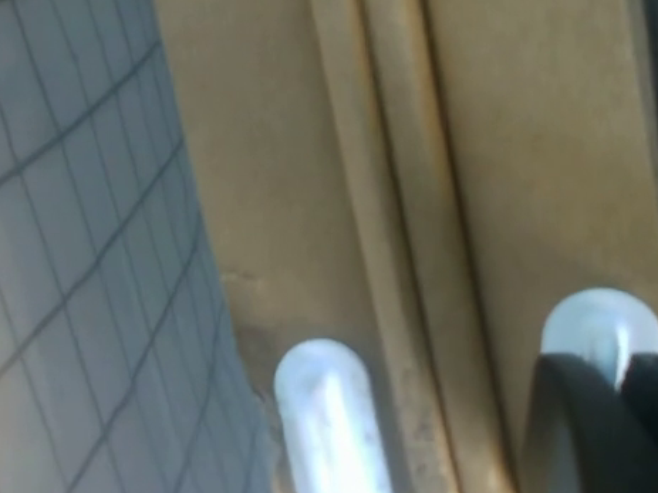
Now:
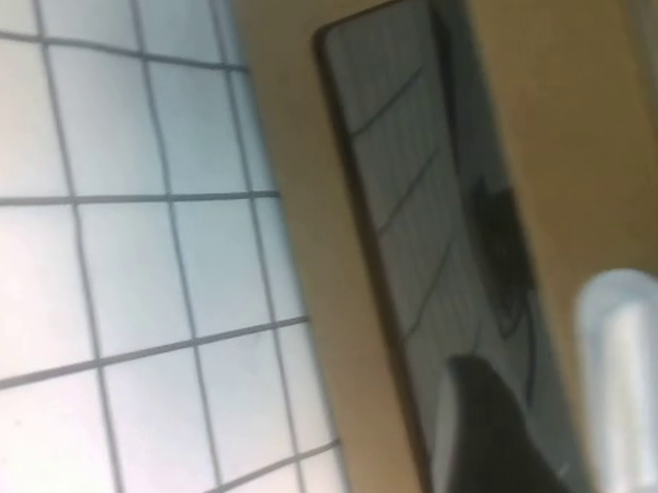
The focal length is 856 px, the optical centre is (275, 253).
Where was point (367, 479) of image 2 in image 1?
out of view
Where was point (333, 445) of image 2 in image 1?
out of view
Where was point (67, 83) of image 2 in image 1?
out of view
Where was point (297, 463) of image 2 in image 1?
out of view
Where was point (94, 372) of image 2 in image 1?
out of view
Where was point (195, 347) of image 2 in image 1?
out of view
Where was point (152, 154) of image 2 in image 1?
out of view
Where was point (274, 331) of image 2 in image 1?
out of view
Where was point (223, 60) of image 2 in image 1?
out of view
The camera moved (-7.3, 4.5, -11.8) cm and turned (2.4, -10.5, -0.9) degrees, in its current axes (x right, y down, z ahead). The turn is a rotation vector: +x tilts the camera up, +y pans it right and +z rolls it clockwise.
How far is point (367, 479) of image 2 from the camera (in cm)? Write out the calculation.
Match in image 1: out of view, so can't triangulate
Depth ≈ 31.8 cm
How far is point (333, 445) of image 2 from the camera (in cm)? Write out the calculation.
Match in image 1: out of view, so can't triangulate
Depth ≈ 32.7 cm
